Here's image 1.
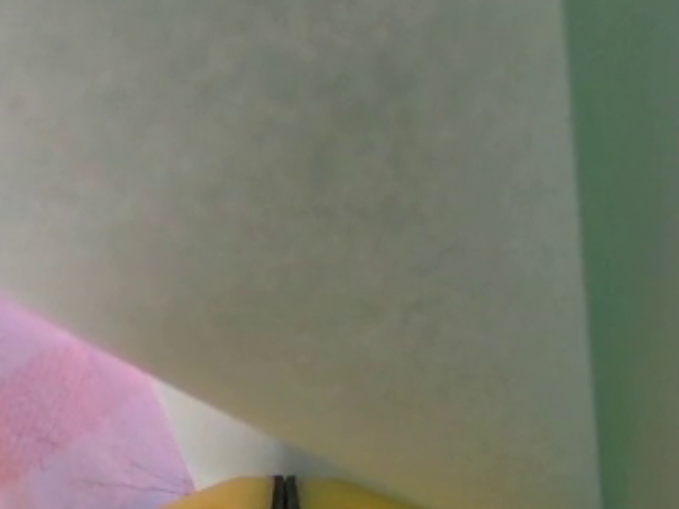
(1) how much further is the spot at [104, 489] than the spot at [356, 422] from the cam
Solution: 5.6 cm
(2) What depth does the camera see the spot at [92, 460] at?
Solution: 13.9 cm
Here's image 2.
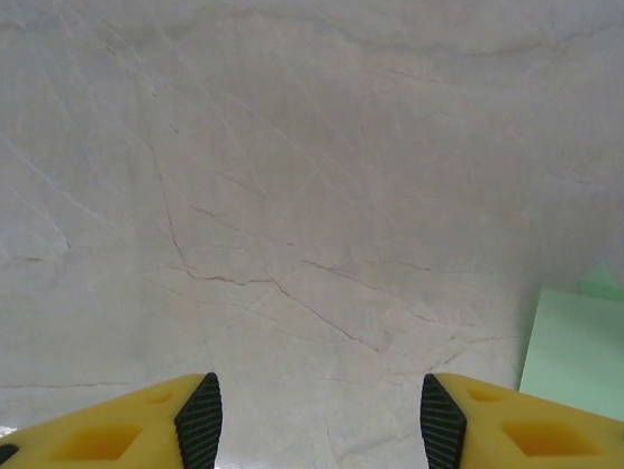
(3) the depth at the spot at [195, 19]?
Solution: 18.6 cm
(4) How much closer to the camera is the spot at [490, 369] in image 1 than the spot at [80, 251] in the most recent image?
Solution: 10.5 cm
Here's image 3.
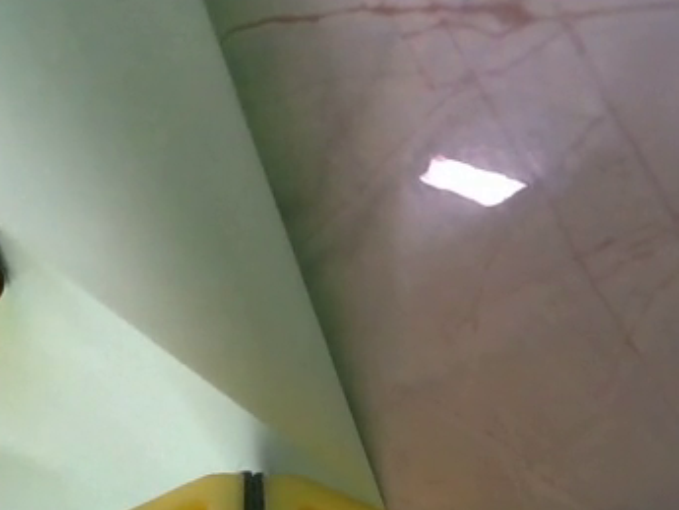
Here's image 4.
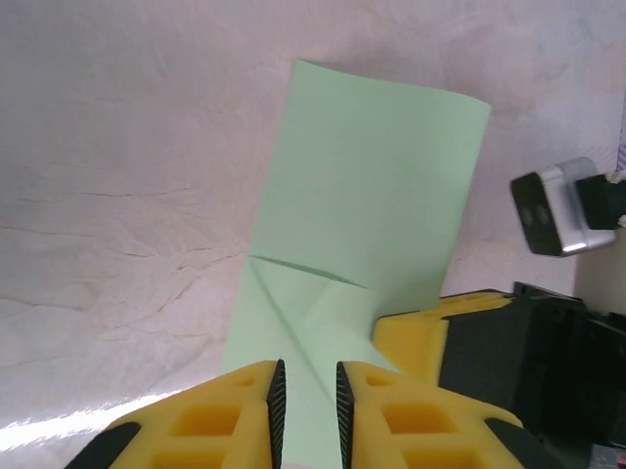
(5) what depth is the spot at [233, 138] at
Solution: 17.1 cm
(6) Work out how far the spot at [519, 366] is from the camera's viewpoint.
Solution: 15.9 cm
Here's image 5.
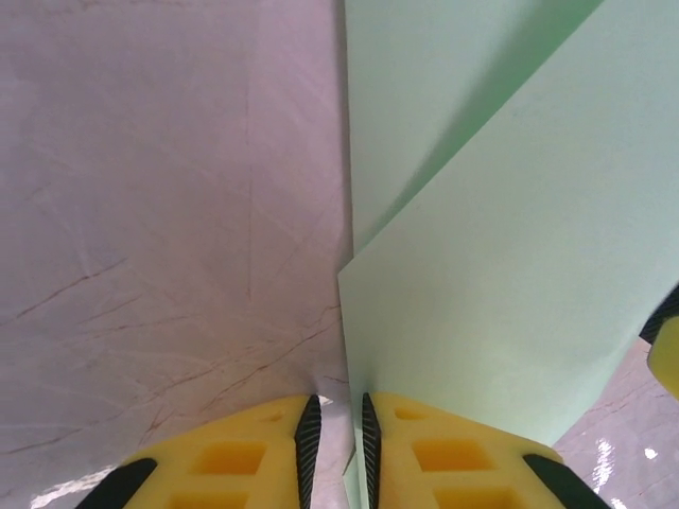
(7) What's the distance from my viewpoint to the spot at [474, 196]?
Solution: 8.2 cm
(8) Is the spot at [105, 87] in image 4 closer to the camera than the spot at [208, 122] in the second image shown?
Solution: yes
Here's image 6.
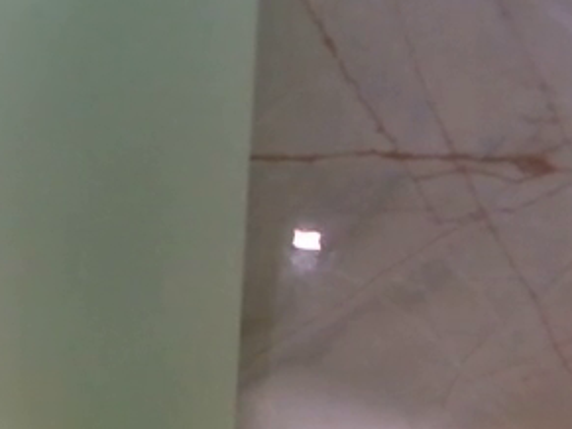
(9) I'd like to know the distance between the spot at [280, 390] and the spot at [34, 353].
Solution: 2.5 cm
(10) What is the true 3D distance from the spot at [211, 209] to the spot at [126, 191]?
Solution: 0.7 cm
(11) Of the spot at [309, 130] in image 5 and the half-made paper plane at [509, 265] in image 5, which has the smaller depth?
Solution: the spot at [309, 130] in image 5
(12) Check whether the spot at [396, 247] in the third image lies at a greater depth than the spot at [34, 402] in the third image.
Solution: no
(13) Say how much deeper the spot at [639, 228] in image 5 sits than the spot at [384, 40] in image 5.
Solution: 4.4 cm
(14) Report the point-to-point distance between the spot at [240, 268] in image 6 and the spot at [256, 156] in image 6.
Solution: 1.1 cm
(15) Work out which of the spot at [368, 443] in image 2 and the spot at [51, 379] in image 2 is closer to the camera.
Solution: the spot at [51, 379] in image 2
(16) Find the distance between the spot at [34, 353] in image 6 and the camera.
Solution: 7.4 cm
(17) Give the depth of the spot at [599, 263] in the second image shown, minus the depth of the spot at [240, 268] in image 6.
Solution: 16.7 cm
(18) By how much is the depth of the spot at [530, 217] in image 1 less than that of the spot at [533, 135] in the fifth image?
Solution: 2.0 cm
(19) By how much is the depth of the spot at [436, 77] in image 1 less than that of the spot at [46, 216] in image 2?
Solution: 11.2 cm
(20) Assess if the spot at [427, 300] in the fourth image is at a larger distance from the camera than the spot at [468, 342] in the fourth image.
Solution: yes
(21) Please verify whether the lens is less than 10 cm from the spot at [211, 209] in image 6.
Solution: yes
